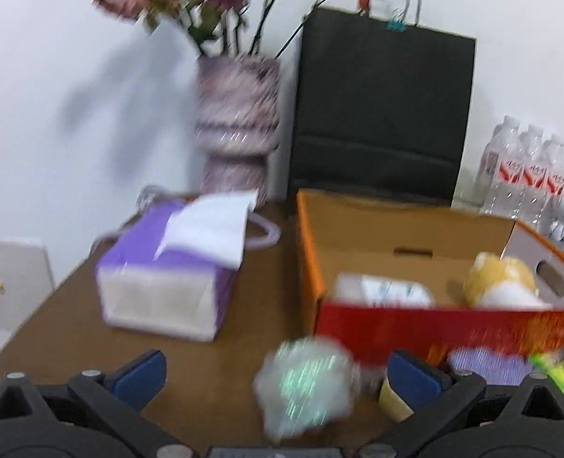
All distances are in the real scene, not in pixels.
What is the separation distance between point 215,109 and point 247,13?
21.5 centimetres

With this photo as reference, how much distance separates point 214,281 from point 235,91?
312mm

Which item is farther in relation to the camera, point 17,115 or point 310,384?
point 17,115

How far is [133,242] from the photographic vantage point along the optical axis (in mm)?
265

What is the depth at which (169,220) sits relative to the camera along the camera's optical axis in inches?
11.42

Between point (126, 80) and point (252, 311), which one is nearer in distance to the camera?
point (252, 311)

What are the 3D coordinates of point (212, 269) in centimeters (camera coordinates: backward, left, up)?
(-24.4, 5.0, -2.8)

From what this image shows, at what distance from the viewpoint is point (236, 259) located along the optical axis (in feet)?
0.875

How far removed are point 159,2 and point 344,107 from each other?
29.6 centimetres

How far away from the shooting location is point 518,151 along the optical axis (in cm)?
52.8

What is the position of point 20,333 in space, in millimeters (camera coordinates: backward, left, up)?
(-239, 238, -88)

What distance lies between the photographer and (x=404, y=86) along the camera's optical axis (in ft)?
1.491

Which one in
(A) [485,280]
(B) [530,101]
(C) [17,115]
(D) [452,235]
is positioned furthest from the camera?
(C) [17,115]

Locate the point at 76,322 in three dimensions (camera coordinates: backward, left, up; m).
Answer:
(-0.268, 0.187, -0.081)

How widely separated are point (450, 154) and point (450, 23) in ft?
0.876

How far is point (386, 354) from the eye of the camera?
0.754 ft

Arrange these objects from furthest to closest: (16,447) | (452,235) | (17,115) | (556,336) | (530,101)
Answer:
(17,115), (530,101), (452,235), (556,336), (16,447)

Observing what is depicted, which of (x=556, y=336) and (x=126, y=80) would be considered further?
(x=126, y=80)

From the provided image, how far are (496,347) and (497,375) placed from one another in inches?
1.35

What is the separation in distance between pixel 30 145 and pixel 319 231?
0.673 m

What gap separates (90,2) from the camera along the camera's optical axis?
51.2cm

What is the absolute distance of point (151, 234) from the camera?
0.274 metres

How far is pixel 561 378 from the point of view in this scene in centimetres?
20.7
